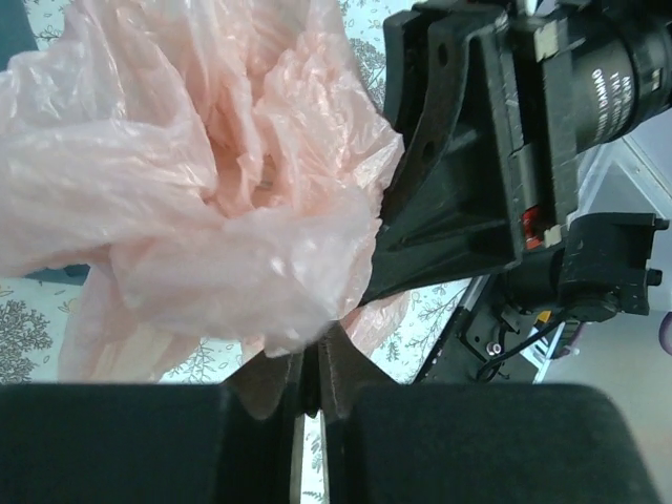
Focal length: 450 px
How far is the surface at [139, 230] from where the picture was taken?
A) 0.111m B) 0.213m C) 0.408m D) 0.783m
A
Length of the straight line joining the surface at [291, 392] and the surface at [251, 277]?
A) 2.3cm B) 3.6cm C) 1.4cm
B
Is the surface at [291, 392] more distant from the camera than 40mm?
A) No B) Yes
B
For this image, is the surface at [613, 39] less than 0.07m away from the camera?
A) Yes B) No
B
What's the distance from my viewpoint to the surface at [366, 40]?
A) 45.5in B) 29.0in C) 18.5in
C
